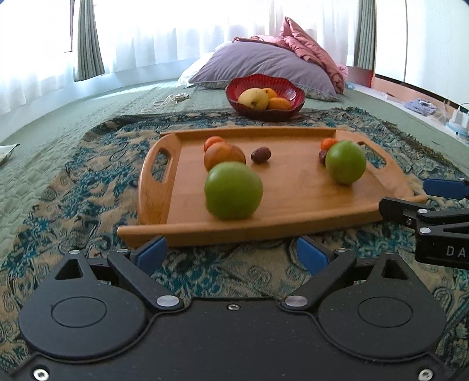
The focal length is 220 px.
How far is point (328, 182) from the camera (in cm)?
27.8
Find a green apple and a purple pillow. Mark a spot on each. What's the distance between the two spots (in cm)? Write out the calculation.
Green apple: pixel (233, 187), depth: about 18.9 cm
Purple pillow: pixel (241, 58), depth: about 88.7 cm
Difference in the image plane: about 58.1 cm
Depth difference = 88.7 - 18.9 = 69.8 cm
Straight-line distance = sqrt(difference in the image plane^2 + depth difference^2) = sqrt(58.1^2 + 69.8^2) = 90.8 cm
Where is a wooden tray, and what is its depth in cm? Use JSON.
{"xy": [302, 200], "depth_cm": 24.9}
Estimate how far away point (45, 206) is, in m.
0.235
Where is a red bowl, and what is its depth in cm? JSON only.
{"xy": [282, 86], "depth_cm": 59.8}
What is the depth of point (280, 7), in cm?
120.1
